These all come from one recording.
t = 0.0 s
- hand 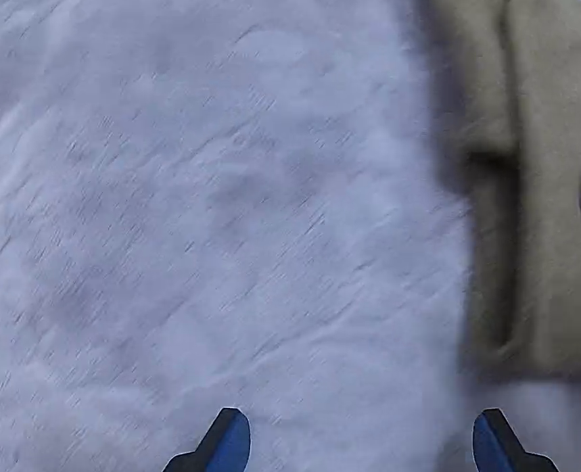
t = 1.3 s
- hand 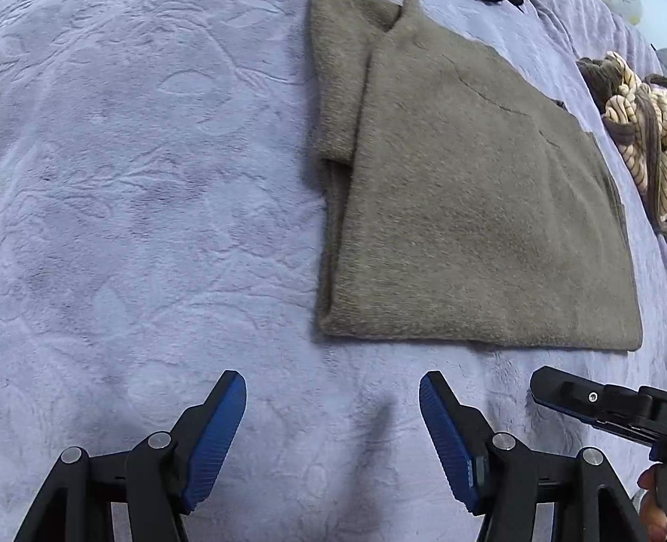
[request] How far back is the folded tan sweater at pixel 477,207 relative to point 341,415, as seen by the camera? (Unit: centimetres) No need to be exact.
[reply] about 5 cm
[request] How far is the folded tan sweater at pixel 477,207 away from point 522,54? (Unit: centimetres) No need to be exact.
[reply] about 32 cm
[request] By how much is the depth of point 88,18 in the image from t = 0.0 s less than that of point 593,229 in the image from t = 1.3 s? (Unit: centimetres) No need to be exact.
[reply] 12 cm
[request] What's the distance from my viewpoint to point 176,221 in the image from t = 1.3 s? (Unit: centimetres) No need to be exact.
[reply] about 12 cm
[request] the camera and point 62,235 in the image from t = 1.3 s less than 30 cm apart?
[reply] yes
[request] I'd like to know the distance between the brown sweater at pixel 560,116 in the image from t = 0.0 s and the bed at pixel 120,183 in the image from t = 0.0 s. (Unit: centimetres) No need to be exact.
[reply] about 19 cm
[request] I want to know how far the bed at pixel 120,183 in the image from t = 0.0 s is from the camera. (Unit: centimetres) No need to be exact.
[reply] about 13 cm
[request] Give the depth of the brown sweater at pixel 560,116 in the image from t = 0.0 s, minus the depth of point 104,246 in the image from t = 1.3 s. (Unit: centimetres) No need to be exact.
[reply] 5 cm
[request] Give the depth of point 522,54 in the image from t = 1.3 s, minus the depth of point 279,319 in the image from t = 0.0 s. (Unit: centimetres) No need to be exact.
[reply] 18 cm
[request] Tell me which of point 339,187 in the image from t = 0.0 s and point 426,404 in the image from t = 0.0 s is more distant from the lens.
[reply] point 339,187 in the image from t = 0.0 s
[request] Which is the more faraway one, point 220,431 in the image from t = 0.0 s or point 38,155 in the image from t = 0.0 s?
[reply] point 38,155 in the image from t = 0.0 s
